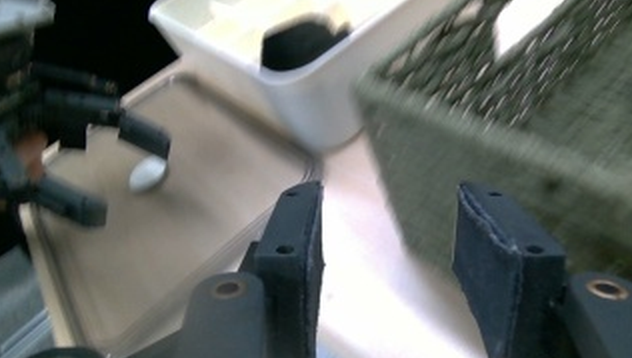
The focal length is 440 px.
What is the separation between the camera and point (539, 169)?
11.9 centimetres

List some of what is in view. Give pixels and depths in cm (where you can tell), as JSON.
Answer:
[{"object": "basket wall", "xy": [569, 191], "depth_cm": 11.5}, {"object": "organizer", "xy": [349, 101]}, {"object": "tray", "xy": [177, 241], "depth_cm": 32.8}]

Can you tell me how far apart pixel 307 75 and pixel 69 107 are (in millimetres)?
163

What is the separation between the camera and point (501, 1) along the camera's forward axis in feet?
0.66

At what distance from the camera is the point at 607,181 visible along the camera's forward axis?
105mm

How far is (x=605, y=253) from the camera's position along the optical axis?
0.390 ft

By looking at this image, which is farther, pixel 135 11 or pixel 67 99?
pixel 135 11

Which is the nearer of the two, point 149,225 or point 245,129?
point 149,225

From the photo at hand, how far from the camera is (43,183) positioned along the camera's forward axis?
0.26 m

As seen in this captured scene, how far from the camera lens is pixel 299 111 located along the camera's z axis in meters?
0.30

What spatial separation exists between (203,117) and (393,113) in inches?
12.15

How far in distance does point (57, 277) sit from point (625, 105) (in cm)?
41.6

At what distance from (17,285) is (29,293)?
0.08m

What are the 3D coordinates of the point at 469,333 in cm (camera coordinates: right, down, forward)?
(7.5, 7.5, 20.5)

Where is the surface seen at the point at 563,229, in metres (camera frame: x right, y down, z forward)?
(0.075, 0.015, 0.126)

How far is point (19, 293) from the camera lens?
54.56 inches

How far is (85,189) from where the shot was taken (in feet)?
1.39

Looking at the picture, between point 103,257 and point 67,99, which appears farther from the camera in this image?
point 103,257
